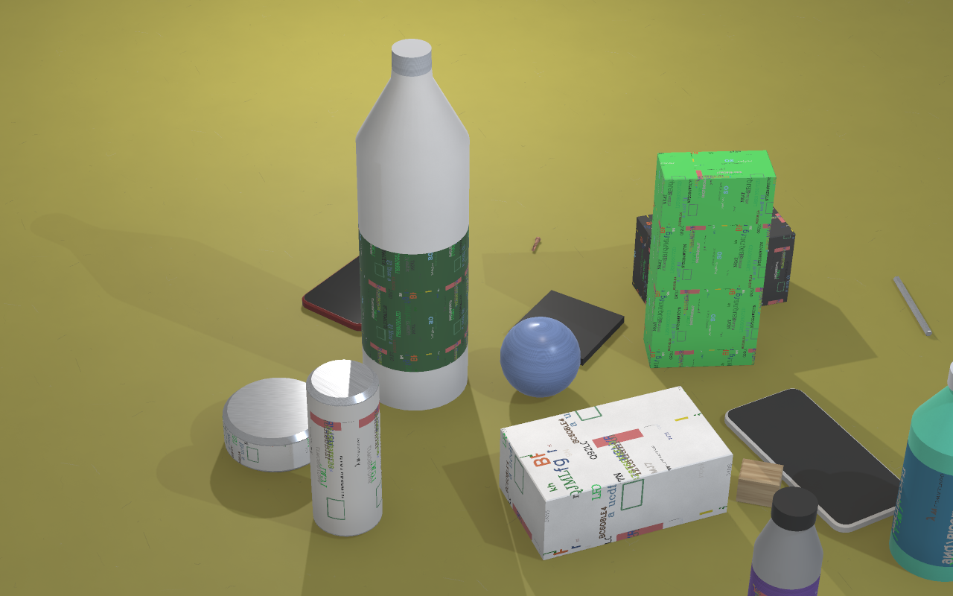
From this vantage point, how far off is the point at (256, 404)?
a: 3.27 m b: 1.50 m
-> b
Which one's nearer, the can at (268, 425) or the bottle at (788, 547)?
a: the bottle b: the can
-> a
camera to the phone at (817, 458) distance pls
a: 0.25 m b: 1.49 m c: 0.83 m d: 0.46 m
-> b
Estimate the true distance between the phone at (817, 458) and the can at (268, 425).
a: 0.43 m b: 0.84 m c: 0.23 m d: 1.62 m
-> a
